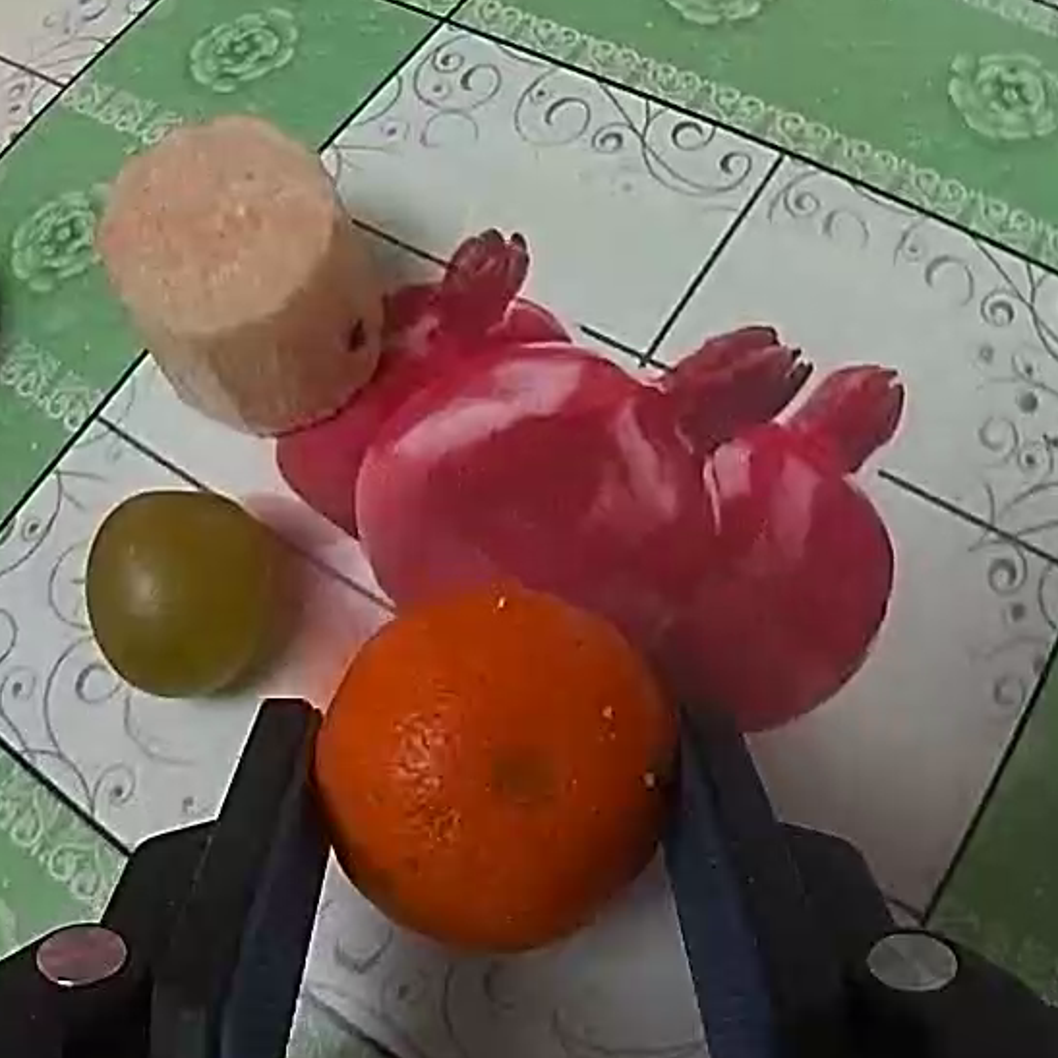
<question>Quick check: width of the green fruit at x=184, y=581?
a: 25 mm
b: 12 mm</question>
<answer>a</answer>
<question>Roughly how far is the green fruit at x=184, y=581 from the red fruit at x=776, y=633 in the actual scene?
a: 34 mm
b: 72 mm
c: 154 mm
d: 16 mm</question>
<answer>b</answer>
